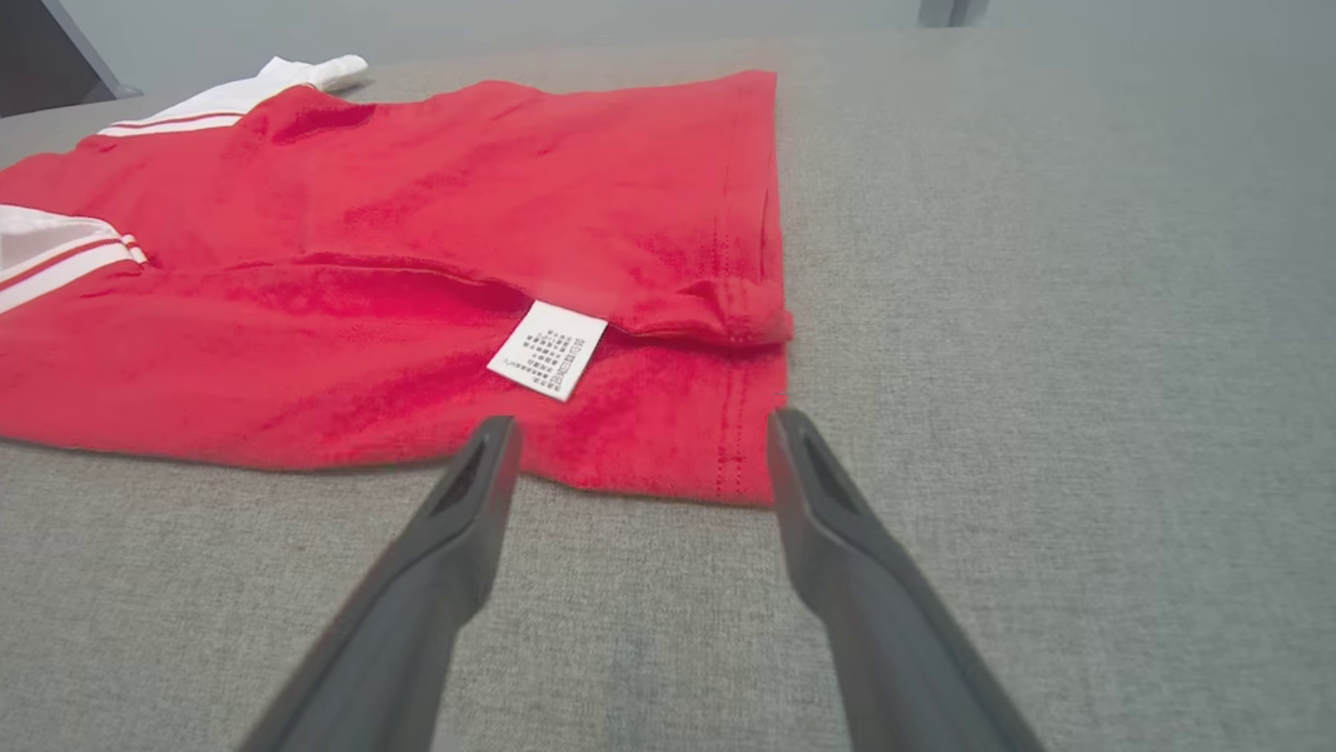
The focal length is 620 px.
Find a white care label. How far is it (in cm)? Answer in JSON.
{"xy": [543, 354], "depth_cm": 18.9}
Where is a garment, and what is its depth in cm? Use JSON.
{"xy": [260, 320], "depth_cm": 22.5}
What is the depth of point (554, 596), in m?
0.162
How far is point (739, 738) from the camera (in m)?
0.141
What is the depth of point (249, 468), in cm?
19.7
